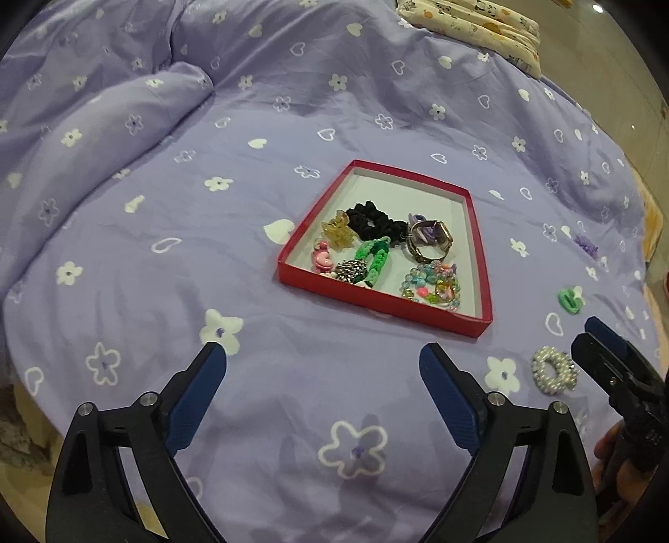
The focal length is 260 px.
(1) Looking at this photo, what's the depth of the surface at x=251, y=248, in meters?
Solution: 0.274 meters.
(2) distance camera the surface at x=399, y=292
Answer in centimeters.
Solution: 25.4 centimeters.
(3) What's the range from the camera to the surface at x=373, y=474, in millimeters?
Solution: 124 millimeters.
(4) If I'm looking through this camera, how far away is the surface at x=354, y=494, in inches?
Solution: 4.7 inches.
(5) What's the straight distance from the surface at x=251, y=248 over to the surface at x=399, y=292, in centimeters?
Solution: 16.4 centimeters.
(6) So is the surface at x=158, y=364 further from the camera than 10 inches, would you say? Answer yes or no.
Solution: No.
